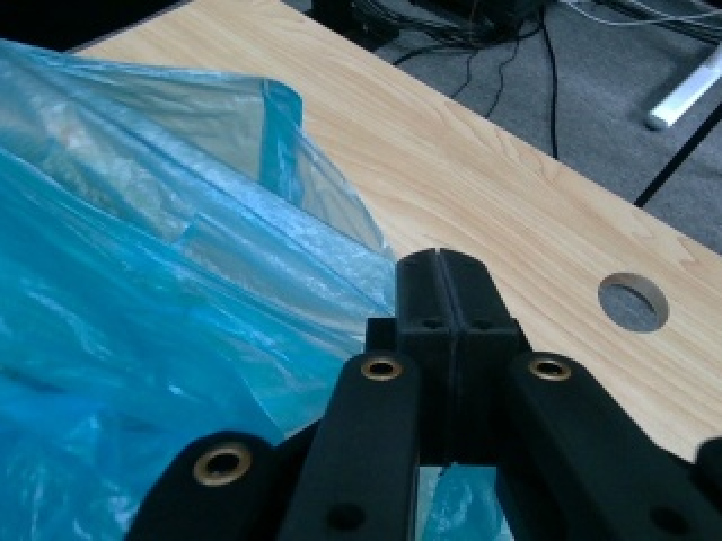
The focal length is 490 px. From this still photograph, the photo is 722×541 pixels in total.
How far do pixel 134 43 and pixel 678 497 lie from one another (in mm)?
593

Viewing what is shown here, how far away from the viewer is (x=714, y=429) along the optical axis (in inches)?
11.41

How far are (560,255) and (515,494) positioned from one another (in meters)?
0.32

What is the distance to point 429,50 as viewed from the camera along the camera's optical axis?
1528 millimetres

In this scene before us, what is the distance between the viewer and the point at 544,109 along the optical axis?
137.8 centimetres

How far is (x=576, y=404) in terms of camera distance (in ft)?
0.20

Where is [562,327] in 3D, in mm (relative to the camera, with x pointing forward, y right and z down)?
(330, 139, 40)

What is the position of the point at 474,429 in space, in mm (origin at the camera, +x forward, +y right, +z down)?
(80, 19, 26)

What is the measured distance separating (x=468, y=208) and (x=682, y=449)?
21.8cm

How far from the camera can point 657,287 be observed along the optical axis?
34.7 centimetres

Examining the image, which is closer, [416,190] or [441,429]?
[441,429]

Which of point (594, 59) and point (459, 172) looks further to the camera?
point (594, 59)

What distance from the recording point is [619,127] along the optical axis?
133.7 cm

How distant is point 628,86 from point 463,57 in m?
0.51

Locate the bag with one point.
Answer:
[77, 280]

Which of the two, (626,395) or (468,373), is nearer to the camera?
(468,373)

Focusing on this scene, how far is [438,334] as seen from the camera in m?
0.08

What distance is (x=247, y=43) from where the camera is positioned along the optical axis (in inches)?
20.24
